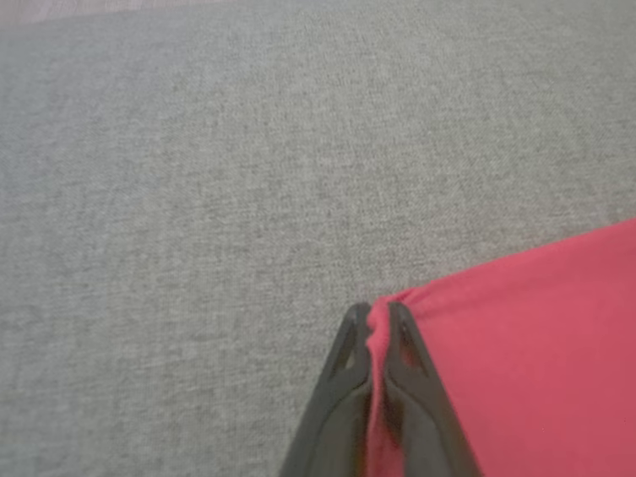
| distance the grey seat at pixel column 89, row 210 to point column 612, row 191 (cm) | 15 |
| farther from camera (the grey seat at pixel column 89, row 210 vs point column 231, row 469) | grey seat at pixel column 89, row 210 |
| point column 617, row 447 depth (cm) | 7 |
